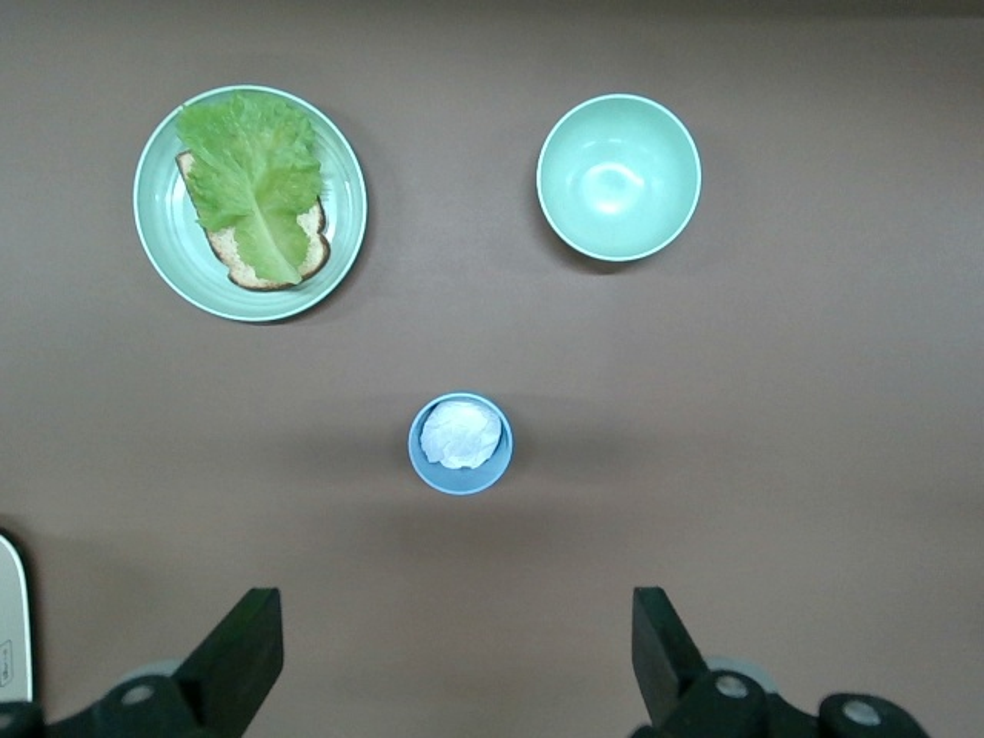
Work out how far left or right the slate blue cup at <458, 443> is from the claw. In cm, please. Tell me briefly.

2.2 cm left, roughly.

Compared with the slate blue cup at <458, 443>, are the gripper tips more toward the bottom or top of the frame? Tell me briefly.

The gripper tips are nearer the bottom of the frame than the slate blue cup at <458, 443>.

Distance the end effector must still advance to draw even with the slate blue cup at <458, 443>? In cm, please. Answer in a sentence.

It's 34.1 cm.

